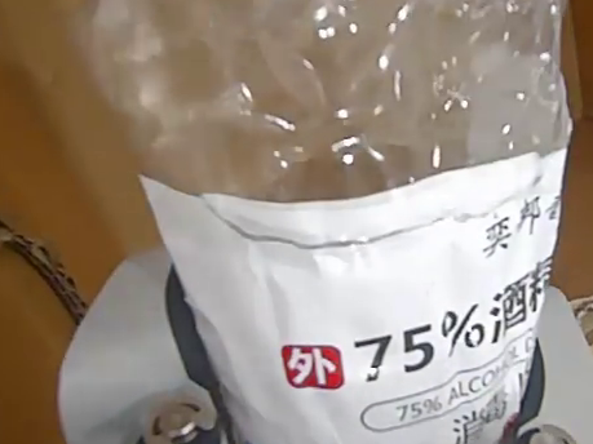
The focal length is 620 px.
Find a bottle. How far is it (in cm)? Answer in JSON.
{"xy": [323, 23], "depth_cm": 6.3}
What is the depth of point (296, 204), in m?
0.068
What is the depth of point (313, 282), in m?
0.073
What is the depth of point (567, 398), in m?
0.104
